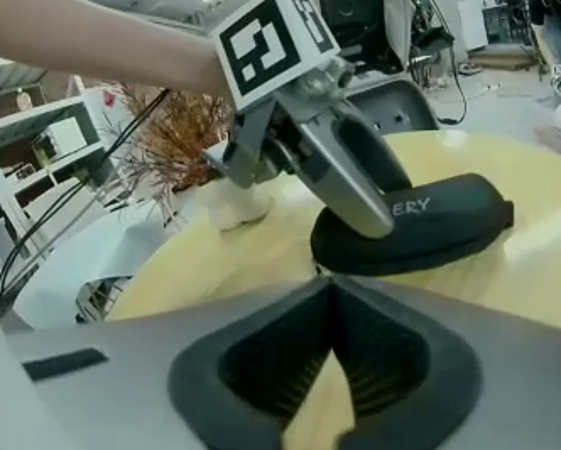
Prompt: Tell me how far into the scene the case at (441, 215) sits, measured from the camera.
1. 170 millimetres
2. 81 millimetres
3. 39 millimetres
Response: 1. 170 millimetres

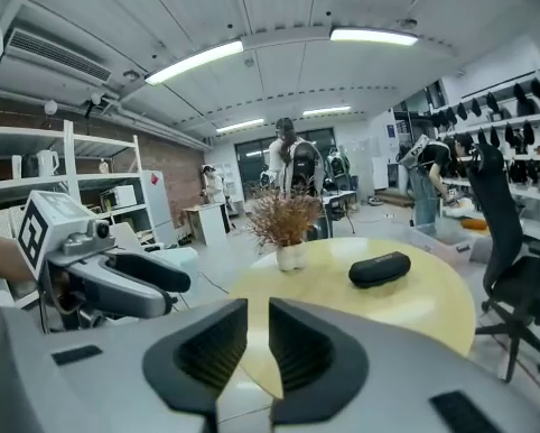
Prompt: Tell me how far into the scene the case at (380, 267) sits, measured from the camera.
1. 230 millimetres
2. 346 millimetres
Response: 2. 346 millimetres

